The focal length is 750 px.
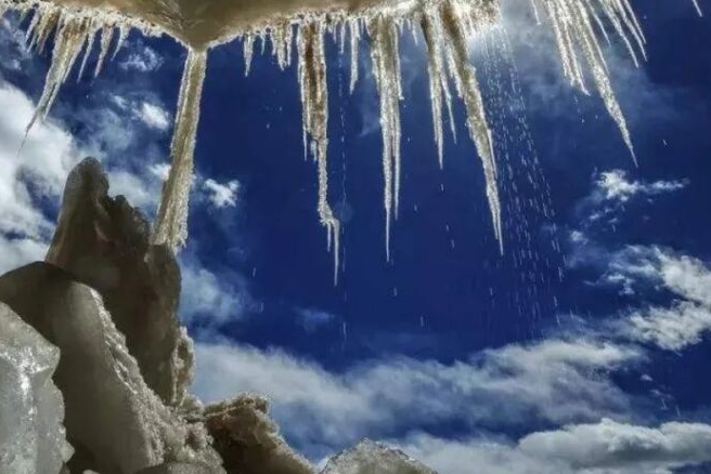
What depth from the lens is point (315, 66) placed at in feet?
17.4

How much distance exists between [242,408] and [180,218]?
1620mm

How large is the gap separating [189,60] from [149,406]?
9.47 ft

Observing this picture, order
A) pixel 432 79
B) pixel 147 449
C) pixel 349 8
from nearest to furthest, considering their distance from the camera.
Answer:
pixel 147 449 < pixel 349 8 < pixel 432 79

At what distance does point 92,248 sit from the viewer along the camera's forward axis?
4705 millimetres

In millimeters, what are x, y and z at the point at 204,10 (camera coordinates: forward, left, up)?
(4122, 856, 1285)

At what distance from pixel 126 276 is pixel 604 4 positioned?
355 cm

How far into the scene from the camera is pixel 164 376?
15.1 ft

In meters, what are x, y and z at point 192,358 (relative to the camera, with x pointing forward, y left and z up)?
(5.10, 1.11, -0.83)

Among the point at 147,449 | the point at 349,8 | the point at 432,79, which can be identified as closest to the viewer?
the point at 147,449

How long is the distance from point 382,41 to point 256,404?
2.62 metres

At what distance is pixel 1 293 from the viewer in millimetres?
3448

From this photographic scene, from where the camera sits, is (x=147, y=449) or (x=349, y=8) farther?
(x=349, y=8)

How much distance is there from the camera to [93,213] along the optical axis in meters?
4.75

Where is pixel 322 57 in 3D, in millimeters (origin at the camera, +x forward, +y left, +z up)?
(5286, 239, 1289)

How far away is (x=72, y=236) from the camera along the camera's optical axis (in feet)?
15.4

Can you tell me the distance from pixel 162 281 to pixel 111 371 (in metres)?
1.41

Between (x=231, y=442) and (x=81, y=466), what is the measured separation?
167 cm

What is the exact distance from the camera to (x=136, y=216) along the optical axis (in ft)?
16.0

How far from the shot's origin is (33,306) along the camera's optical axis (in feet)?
11.2

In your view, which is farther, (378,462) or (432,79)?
(432,79)

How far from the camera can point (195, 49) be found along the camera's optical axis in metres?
4.61

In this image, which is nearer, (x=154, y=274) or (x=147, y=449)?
(x=147, y=449)
